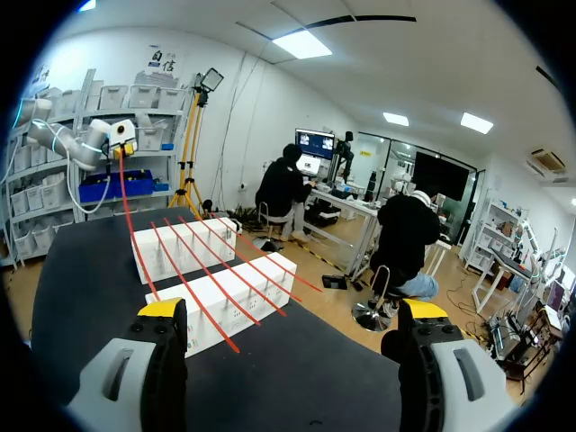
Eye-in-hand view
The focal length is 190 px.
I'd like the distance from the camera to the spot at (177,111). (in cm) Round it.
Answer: Roughly 136 centimetres.
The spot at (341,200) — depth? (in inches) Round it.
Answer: Its depth is about 73 inches.
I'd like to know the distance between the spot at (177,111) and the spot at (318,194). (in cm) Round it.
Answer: Roughly 170 centimetres in a straight line.
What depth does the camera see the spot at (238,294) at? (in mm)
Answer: The spot at (238,294) sits about 266 millimetres away.
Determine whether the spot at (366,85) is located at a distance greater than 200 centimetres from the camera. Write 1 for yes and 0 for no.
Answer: 1
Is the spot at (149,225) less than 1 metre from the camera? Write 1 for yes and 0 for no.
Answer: 1
